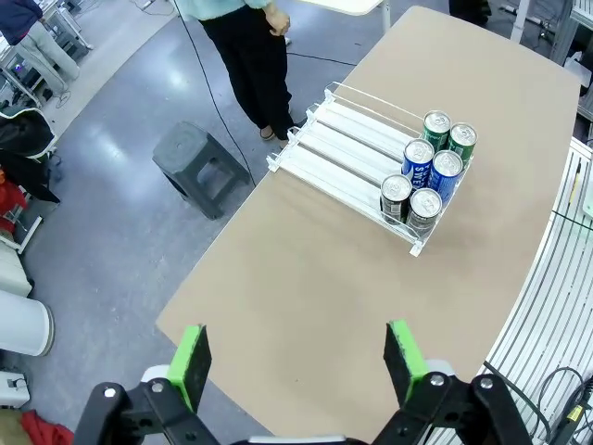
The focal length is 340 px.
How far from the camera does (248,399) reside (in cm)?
57.9

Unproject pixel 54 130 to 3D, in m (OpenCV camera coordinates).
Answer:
(-2.438, -0.951, 2.618)

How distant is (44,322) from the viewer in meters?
1.655

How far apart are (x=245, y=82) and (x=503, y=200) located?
1.244m

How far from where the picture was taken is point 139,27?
9.685ft

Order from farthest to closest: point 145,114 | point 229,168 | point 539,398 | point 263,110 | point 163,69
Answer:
point 163,69 → point 145,114 → point 229,168 → point 263,110 → point 539,398

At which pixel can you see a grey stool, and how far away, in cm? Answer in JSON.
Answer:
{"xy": [196, 167], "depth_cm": 148.4}

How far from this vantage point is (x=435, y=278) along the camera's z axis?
1.927 feet

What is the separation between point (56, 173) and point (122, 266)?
1344 mm

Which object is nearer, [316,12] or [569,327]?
[569,327]

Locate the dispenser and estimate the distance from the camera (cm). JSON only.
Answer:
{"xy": [343, 153], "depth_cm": 72.0}

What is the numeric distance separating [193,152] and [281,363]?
3.717ft

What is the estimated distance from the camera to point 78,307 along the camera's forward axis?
1.772 meters

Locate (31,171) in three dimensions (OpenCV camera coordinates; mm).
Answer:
(-1910, -388, 1825)

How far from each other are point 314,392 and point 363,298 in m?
0.198

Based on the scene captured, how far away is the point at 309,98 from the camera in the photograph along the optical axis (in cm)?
197.6

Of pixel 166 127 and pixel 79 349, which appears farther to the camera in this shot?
pixel 166 127

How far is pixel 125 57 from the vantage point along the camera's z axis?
108.41 inches

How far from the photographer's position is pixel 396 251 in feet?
2.045
